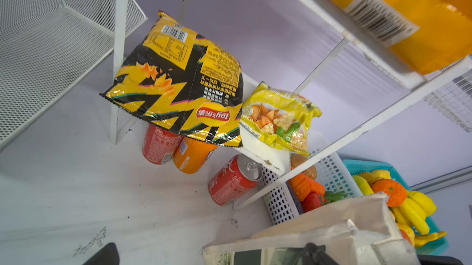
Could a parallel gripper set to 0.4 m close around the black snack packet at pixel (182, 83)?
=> Yes.
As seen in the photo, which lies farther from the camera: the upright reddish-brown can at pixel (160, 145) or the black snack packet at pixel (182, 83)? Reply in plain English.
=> Of the upright reddish-brown can at pixel (160, 145) and the black snack packet at pixel (182, 83), the more remote from the camera is the upright reddish-brown can.
